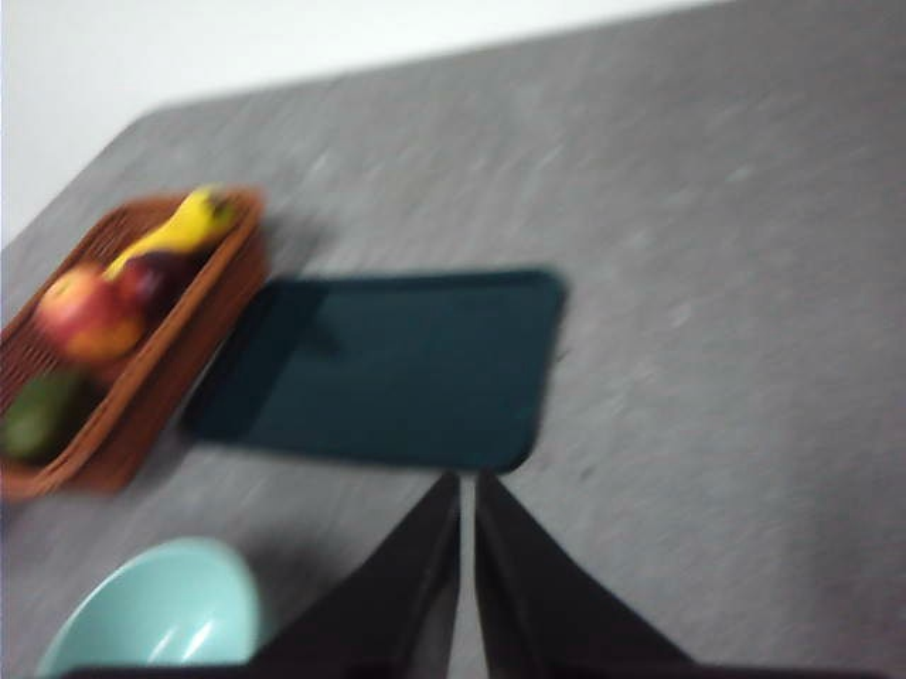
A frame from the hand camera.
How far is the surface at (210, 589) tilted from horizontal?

67 deg

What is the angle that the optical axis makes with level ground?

45 deg

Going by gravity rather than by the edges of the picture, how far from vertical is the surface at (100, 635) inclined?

22 deg

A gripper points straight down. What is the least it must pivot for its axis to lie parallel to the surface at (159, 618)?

31 deg

